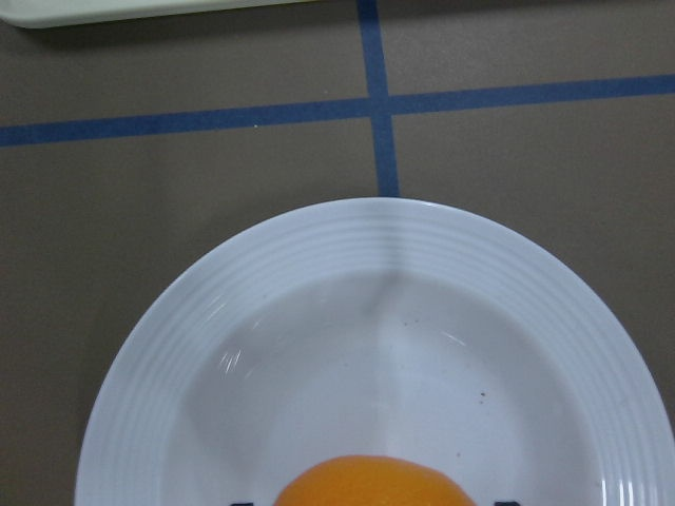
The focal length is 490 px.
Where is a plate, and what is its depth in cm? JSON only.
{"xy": [397, 327], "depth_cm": 20.6}
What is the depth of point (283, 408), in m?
0.209
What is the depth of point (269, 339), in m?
0.201
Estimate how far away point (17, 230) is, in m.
0.228
